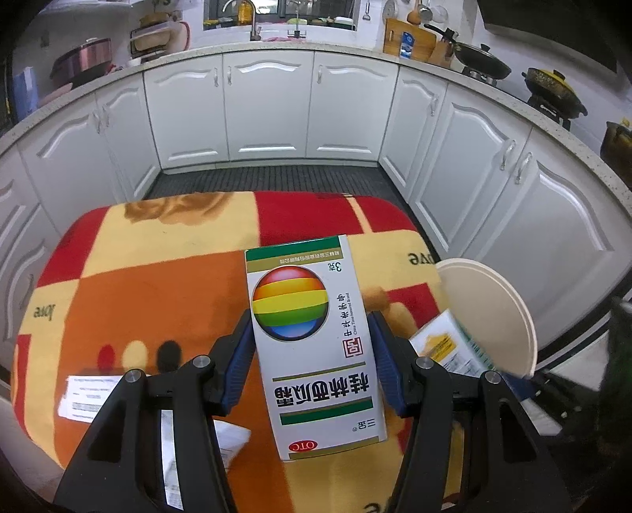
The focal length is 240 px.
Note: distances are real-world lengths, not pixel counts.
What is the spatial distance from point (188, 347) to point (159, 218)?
7.81 inches

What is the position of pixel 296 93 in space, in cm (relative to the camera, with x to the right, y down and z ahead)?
(-8.4, -85.7, 105.7)

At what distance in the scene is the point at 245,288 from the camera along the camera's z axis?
0.757 ft

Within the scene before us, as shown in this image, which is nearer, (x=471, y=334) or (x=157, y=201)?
(x=157, y=201)

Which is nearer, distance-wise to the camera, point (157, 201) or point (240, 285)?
point (240, 285)

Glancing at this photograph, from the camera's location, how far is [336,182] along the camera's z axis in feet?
4.33

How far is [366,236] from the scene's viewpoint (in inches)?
11.39

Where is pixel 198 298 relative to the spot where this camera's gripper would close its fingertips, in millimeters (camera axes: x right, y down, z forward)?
(-111, 5, 86)

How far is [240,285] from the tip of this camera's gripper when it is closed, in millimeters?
124

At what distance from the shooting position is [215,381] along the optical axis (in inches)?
2.74

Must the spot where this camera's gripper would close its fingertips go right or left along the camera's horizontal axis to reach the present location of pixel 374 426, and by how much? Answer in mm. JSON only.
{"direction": "right", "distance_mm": 27}

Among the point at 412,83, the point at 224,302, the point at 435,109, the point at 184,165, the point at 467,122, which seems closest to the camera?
the point at 224,302

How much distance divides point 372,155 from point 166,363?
1.53 meters

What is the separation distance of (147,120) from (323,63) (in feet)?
3.26

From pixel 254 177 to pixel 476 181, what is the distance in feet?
3.64

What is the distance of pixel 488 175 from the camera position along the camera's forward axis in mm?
598

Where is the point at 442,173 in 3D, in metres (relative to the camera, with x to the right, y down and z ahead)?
(0.528, -0.344, 0.843)

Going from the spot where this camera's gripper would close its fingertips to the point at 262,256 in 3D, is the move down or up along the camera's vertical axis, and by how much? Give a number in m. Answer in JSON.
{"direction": "up", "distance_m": 0.035}

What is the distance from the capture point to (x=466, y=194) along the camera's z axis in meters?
0.73

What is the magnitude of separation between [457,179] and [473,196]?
0.364 feet

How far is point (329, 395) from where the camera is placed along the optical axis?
89mm

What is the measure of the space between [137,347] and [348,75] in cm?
137.2

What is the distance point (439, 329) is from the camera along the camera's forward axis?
15.1cm

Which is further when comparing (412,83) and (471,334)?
(412,83)

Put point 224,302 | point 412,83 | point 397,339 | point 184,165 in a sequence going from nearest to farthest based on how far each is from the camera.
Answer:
point 397,339 → point 224,302 → point 412,83 → point 184,165

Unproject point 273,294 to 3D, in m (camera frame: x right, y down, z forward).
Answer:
(-0.017, 0.016, 0.103)

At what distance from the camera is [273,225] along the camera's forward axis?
291 millimetres
